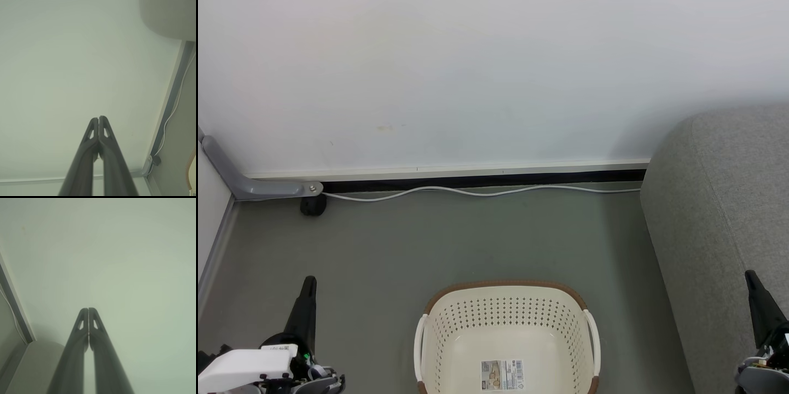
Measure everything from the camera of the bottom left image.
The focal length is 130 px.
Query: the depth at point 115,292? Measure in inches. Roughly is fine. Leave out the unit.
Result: 29
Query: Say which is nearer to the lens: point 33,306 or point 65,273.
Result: point 65,273
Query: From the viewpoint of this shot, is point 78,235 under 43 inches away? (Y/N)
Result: Y
